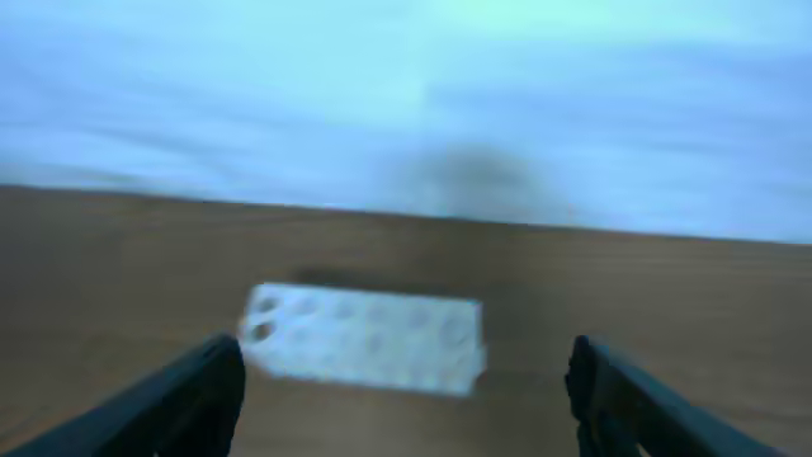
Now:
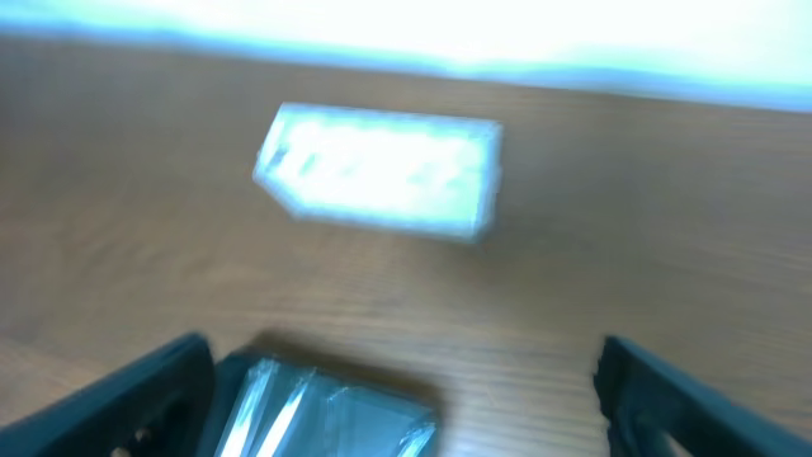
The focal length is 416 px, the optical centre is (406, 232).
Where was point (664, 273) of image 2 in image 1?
hidden
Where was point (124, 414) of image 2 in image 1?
on the gripper
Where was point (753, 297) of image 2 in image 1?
hidden
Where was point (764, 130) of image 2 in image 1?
[678, 275]
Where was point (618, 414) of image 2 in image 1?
on the gripper
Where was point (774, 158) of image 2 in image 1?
[693, 300]
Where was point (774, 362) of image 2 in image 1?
out of view
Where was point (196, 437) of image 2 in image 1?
on the gripper
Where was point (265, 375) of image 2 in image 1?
out of view
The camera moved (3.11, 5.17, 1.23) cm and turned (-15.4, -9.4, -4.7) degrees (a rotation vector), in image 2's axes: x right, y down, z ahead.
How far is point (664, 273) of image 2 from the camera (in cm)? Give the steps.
Same point in image 1: hidden, so can't triangulate
Depth ≈ 33.1 cm
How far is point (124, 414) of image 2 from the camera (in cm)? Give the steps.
Same point in image 1: it moves with the camera, so can't triangulate
Depth ≈ 6.8 cm
